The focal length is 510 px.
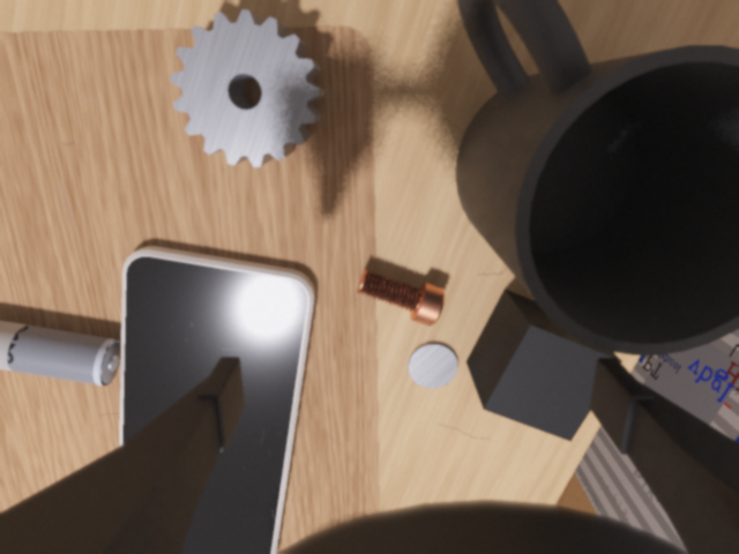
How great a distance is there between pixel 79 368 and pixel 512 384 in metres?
0.16

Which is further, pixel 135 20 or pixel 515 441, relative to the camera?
pixel 515 441

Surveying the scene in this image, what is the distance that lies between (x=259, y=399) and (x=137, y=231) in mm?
81

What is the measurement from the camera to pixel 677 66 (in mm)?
110

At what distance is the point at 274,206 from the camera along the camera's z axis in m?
0.19

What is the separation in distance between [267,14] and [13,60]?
0.293 feet

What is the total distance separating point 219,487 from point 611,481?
675mm

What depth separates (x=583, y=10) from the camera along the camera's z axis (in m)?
0.17

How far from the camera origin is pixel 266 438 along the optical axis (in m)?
0.21

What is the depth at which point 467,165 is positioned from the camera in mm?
164

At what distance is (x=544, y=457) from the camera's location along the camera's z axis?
226 mm

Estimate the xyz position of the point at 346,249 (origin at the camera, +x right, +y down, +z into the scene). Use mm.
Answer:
(-9, -10, 195)

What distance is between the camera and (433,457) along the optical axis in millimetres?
227

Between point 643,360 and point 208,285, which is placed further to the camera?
point 643,360

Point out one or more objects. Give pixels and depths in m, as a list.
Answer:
- mug (607, 180): 0.183 m
- gear (226, 80): 0.157 m
- phone (183, 349): 0.200 m
- bolt (407, 297): 0.189 m
- cube (534, 368): 0.173 m
- coin (432, 365): 0.209 m

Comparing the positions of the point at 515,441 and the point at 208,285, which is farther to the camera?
the point at 515,441

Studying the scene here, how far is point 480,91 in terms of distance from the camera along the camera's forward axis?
0.18 metres

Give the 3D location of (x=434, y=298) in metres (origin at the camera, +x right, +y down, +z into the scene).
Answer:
(0.024, 0.008, 0.187)
